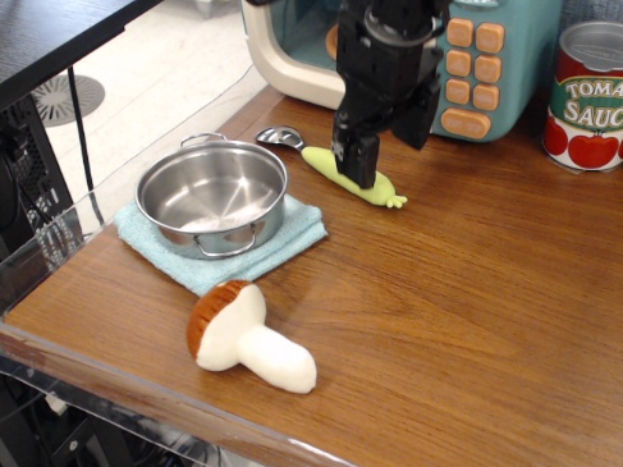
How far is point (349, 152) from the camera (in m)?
0.479
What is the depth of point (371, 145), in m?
0.477
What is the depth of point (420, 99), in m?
0.514
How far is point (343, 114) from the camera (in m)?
0.465
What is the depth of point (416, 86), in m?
0.485
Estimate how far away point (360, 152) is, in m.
0.479
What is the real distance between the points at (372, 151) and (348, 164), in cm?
3.2
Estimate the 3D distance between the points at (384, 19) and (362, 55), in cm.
3.1
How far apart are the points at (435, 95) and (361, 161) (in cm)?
7.3
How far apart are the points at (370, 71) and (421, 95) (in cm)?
5.5
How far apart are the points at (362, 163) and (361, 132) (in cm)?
2.0
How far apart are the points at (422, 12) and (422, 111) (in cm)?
10.3
